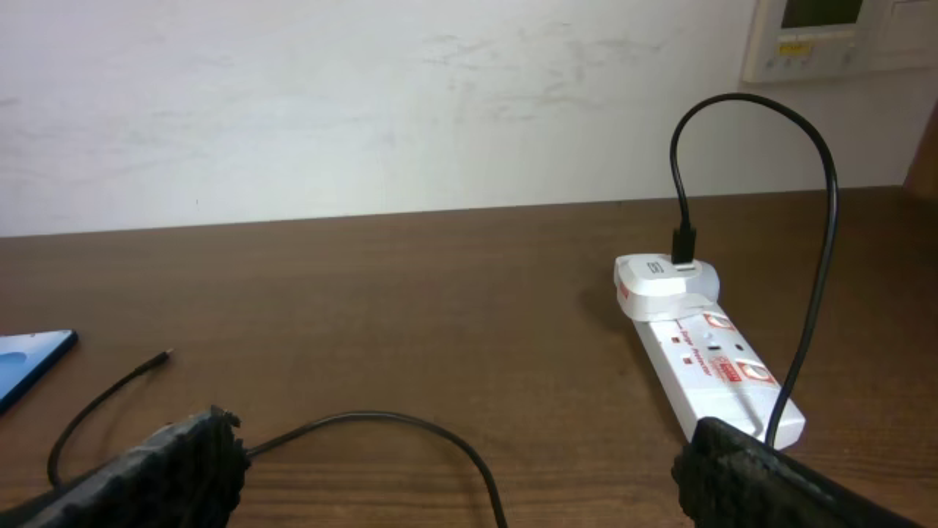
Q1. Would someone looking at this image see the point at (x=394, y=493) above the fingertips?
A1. No.

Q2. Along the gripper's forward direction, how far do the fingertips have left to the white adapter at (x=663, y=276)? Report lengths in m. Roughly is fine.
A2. Close to 0.24 m.

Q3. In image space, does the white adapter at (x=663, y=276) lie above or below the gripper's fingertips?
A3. The white adapter at (x=663, y=276) appears above the gripper's fingertips in the image.

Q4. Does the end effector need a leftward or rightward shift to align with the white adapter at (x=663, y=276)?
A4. Should be right.

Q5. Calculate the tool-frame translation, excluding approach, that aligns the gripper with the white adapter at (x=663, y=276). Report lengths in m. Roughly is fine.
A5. It's 0.14 m to the right and 0.08 m down.

